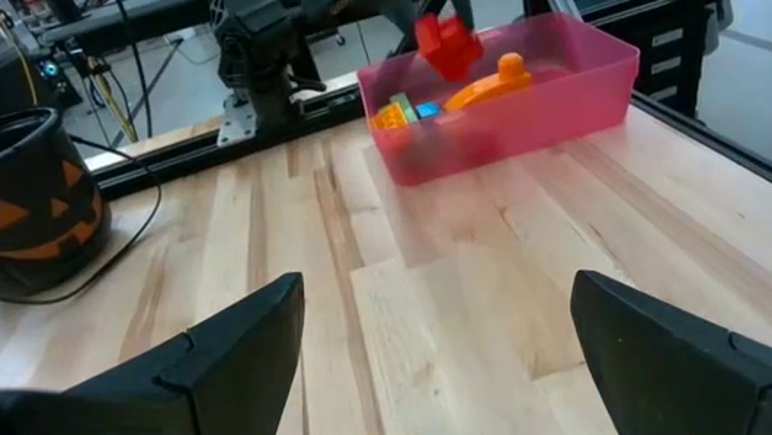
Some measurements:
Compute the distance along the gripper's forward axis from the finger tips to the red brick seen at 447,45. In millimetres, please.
302
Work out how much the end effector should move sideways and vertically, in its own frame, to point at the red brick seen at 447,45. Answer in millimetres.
right by 28 / up by 49
